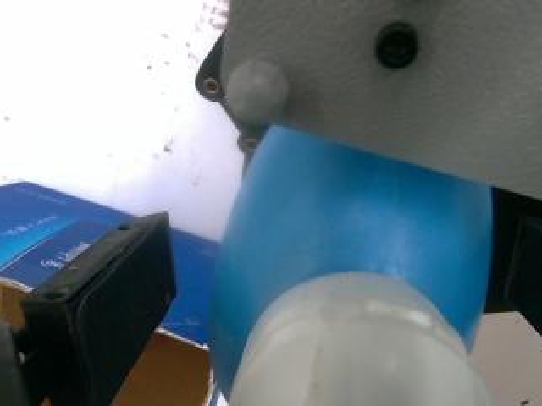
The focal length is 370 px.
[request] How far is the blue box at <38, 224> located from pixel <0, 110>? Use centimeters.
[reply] about 14.5 centimeters
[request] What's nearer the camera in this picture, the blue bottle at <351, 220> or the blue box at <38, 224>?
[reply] the blue bottle
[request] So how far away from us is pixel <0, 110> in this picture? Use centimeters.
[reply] about 37.4 centimeters
